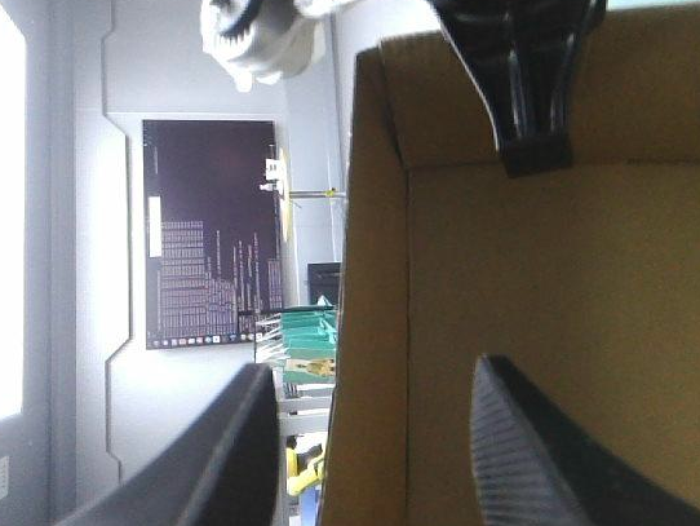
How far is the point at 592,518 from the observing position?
6.9 centimetres

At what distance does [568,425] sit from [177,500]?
0.176 ft

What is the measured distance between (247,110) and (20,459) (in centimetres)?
234.8

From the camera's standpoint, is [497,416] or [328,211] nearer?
[497,416]

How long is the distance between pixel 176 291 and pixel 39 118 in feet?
4.091

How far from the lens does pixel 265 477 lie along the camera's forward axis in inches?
4.23

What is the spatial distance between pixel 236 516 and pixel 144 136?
4140 millimetres

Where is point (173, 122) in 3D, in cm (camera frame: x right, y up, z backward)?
(-109.0, 87.5, -397.5)

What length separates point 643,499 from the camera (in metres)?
0.073

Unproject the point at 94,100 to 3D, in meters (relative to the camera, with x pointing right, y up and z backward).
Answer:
(-1.520, 0.975, -3.856)

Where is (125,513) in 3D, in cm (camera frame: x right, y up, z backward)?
(-2.4, -2.7, -7.2)

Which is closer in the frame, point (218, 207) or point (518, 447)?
point (518, 447)

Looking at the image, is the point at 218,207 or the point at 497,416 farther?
the point at 218,207

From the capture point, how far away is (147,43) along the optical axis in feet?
12.821

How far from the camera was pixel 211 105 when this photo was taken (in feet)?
13.156

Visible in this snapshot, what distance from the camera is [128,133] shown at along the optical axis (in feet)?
12.865

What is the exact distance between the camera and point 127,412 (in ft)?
13.049

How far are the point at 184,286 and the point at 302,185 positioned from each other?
3.256 ft

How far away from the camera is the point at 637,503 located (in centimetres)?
7.2

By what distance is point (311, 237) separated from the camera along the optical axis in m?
4.221

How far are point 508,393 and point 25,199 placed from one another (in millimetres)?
3748
